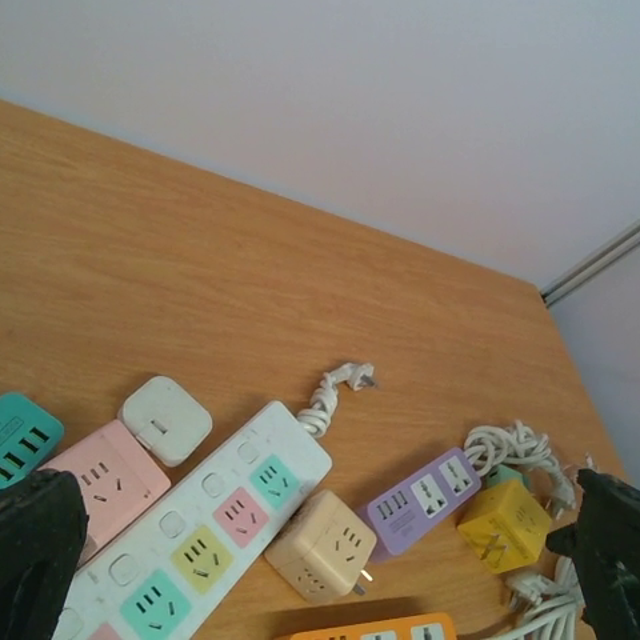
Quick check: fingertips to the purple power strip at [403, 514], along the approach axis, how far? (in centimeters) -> Approximately 27.3 centimeters.
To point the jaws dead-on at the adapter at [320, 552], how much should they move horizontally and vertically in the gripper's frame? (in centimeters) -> Left: 0.4 centimeters, down: 24.4 centimeters.
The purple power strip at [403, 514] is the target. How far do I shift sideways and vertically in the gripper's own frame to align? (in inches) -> Right: 2.7 inches, down: 11.5 inches.
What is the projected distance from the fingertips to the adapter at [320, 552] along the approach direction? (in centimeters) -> Approximately 19.1 centimeters.
